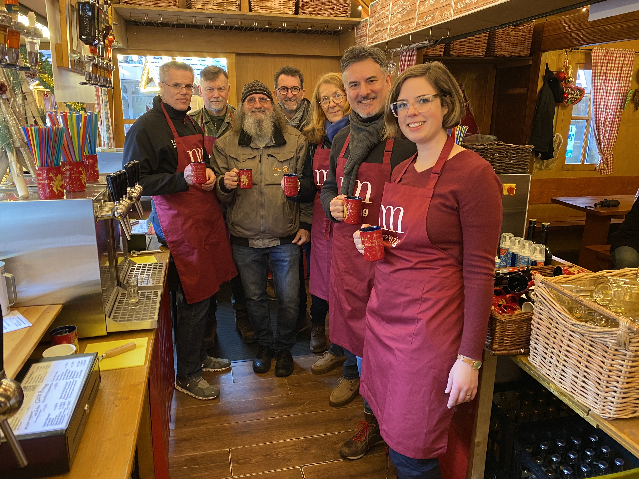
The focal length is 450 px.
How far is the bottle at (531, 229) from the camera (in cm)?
224.6
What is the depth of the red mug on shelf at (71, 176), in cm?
162.5
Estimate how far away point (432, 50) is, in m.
4.934
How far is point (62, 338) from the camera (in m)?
1.535
